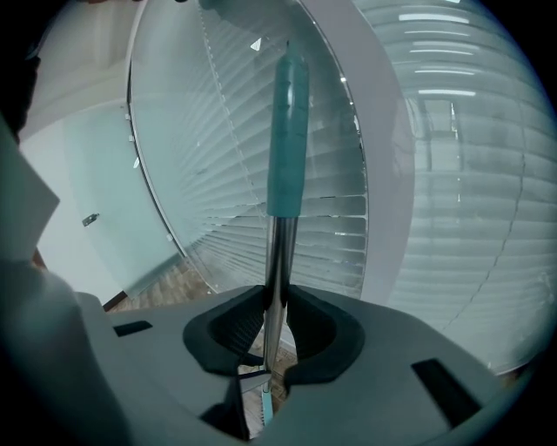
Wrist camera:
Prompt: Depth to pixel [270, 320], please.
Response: 100 millimetres

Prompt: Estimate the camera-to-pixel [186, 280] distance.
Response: 1093 millimetres

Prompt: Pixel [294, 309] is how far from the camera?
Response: 89 millimetres

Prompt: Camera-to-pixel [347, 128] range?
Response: 82 millimetres

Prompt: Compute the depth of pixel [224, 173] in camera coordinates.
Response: 205 millimetres

